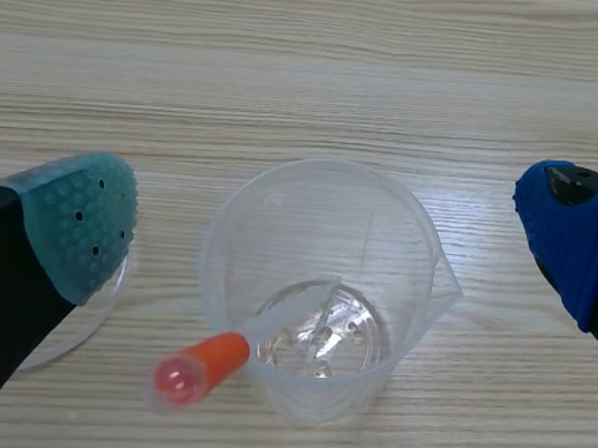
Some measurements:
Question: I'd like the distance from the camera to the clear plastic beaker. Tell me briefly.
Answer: 202 mm, roughly.

